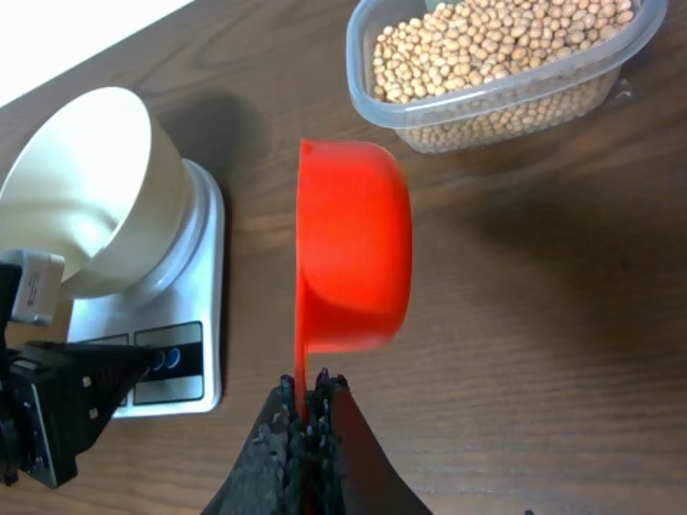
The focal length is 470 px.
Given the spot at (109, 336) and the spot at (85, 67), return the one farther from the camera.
Looks like the spot at (85, 67).

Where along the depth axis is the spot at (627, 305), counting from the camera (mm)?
Roughly 252 mm from the viewpoint.

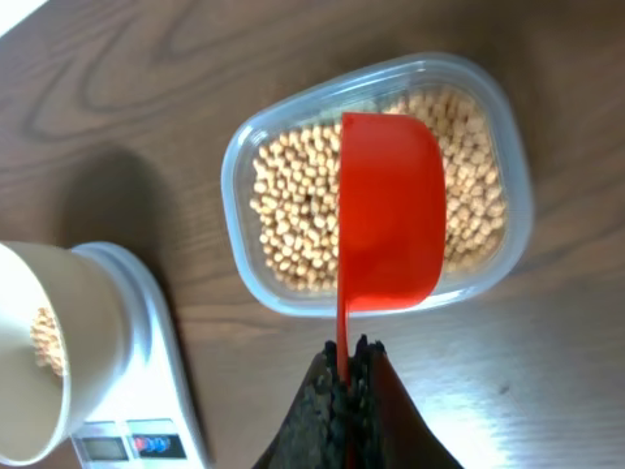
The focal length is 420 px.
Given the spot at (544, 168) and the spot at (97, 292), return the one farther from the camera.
Looks like the spot at (97, 292).

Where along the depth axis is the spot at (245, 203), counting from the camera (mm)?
Roughly 253 mm from the viewpoint.

